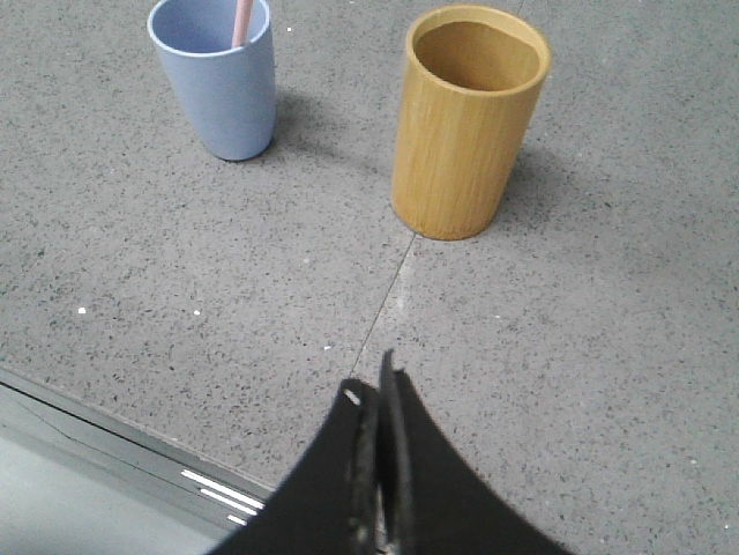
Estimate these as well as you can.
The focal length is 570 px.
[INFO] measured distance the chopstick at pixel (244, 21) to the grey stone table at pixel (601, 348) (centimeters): 30
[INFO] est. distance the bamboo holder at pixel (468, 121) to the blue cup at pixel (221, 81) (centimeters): 16
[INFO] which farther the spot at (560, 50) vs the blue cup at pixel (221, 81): spot at (560, 50)
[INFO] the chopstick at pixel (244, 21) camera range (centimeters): 34
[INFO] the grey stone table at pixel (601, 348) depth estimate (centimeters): 36
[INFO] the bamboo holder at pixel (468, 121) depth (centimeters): 31
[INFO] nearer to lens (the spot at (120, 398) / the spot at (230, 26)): spot at (120, 398)
